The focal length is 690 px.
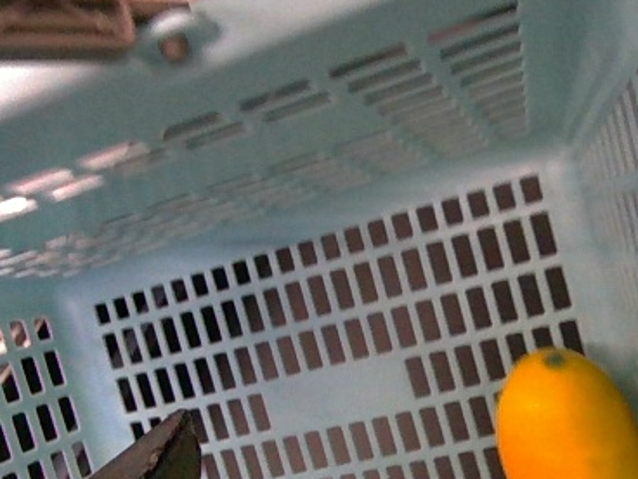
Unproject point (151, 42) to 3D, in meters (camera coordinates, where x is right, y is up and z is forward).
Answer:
(-0.038, 0.045, 0.167)

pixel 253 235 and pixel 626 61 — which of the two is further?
pixel 253 235

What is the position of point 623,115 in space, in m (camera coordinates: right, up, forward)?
(0.089, 0.037, 0.195)

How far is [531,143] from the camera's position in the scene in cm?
32.3

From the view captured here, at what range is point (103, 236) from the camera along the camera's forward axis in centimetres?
34.3

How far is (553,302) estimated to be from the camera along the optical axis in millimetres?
345

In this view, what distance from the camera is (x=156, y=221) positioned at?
335 mm

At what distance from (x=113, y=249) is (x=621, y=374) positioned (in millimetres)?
265

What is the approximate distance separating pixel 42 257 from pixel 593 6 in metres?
0.284

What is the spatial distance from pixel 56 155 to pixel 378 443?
24.3cm

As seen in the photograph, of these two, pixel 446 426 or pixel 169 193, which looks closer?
pixel 169 193

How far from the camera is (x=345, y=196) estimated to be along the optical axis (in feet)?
1.180

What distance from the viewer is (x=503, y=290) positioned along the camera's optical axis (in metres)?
0.353

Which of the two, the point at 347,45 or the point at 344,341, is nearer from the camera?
the point at 347,45

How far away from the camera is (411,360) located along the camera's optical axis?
372 mm

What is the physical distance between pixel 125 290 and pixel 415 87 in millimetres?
253

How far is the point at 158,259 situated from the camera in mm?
401

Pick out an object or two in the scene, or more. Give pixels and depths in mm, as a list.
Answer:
- mango (572, 455): 286 mm
